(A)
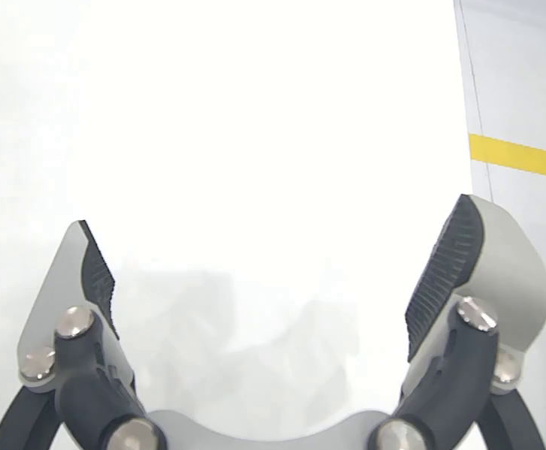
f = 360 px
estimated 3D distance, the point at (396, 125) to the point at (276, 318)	15.7 centimetres.
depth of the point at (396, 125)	25.2 centimetres.
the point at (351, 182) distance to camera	23.2 centimetres.
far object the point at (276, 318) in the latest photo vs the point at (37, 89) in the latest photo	The point at (37, 89) in the latest photo.
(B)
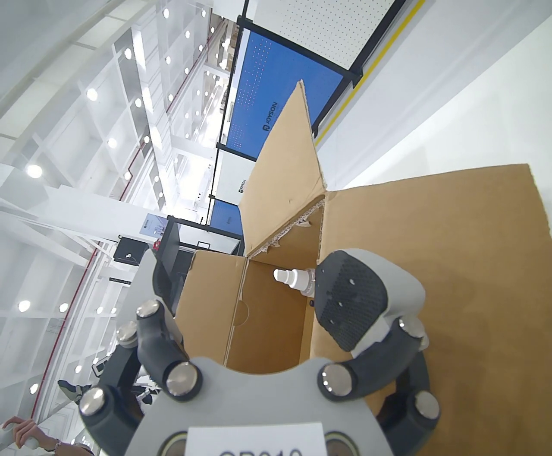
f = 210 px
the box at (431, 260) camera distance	11.1 centimetres.
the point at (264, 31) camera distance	168.4 centimetres.
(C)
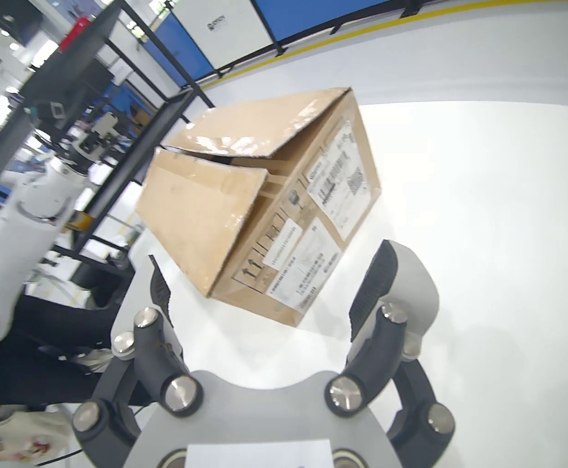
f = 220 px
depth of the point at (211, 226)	21.7 centimetres.
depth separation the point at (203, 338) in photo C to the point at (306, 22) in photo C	180.8 centimetres.
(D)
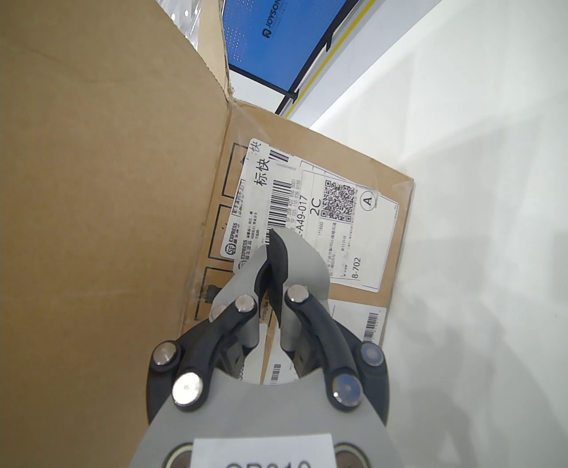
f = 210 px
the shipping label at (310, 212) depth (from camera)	15.4 centimetres.
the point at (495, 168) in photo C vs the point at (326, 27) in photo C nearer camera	The point at (495, 168) in photo C.
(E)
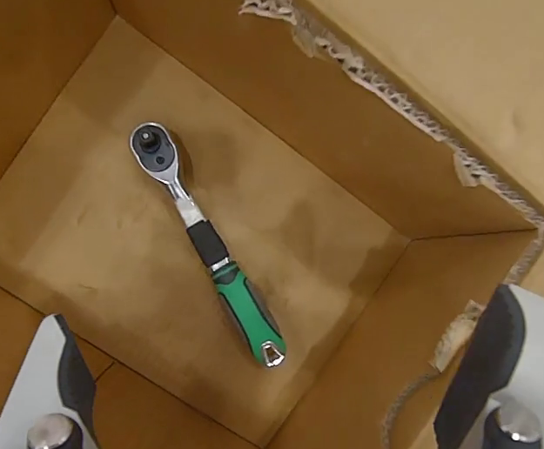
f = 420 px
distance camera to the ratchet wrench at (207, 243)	31.7 centimetres.
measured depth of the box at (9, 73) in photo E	26.3 centimetres.
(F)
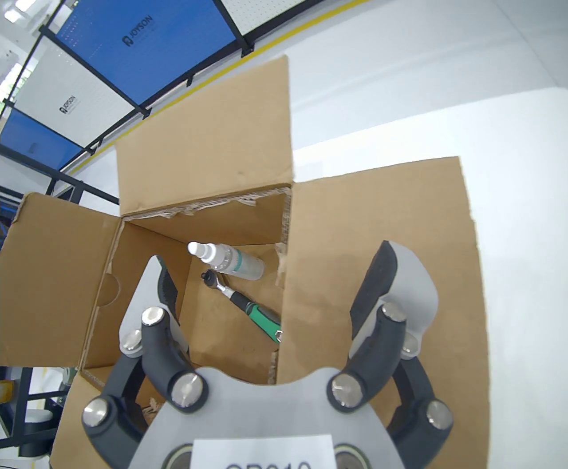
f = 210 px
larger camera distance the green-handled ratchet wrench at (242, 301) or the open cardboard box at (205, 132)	The green-handled ratchet wrench.
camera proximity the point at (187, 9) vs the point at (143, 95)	The point at (187, 9).
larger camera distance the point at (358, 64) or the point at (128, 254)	The point at (358, 64).
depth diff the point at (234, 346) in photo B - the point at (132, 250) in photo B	-303.9 centimetres.
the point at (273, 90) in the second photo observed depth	216.9 centimetres.
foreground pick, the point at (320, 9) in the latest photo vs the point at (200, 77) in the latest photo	The point at (320, 9) in the latest photo.
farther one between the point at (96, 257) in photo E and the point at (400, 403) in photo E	The point at (96, 257) in photo E.
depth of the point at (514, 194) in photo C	24.0 centimetres.
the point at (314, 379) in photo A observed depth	19.0 centimetres.
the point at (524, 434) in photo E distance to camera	6.8 centimetres.
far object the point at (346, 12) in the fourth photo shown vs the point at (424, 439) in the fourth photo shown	The point at (346, 12) in the fourth photo shown.
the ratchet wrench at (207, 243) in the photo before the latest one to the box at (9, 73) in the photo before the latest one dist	16.0 centimetres.
